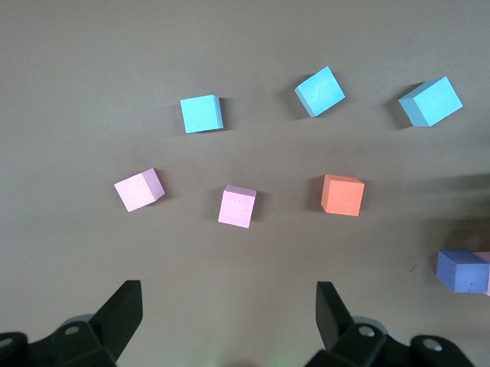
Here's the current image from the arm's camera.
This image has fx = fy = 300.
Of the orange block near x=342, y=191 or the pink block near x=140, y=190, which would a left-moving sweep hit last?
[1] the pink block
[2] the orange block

1

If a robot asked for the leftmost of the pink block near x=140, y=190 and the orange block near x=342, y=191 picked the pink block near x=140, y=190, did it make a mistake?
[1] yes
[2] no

2

